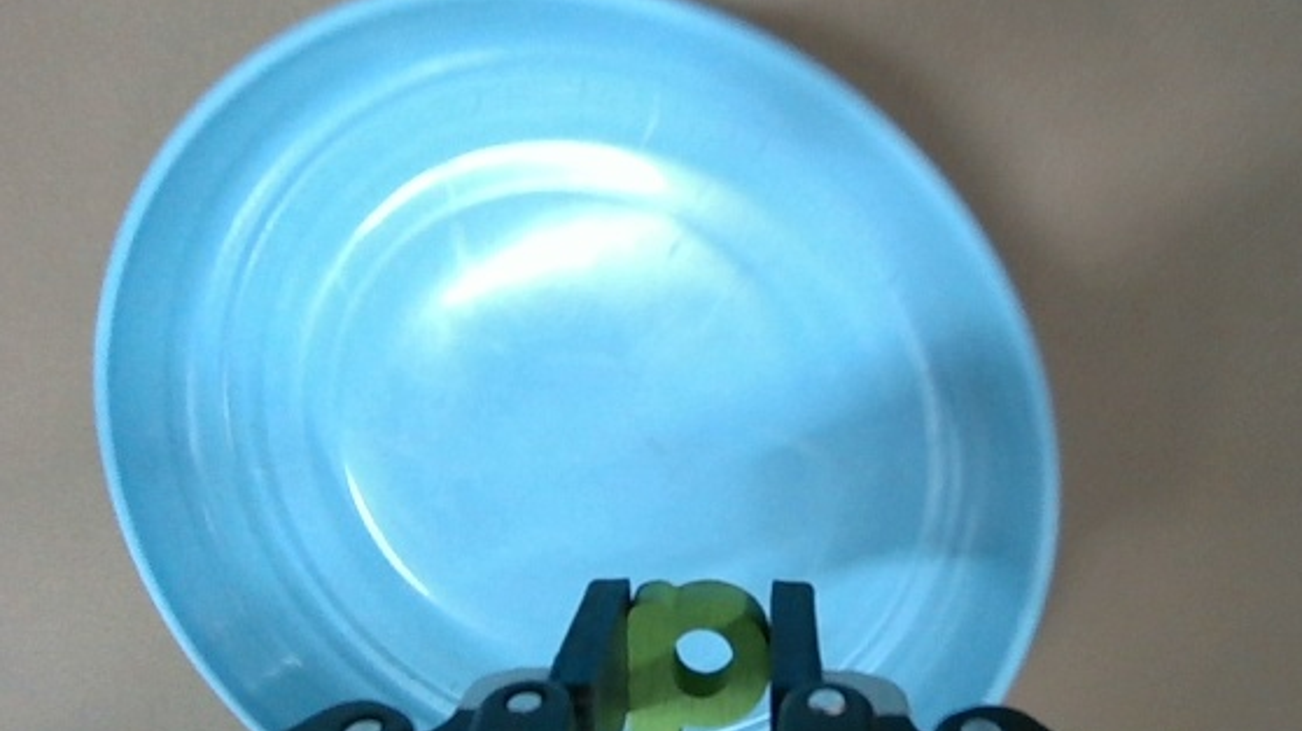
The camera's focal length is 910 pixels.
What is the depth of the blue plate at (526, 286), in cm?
18.1
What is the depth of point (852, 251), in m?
0.177
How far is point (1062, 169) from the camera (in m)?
0.174
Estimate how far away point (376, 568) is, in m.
0.217
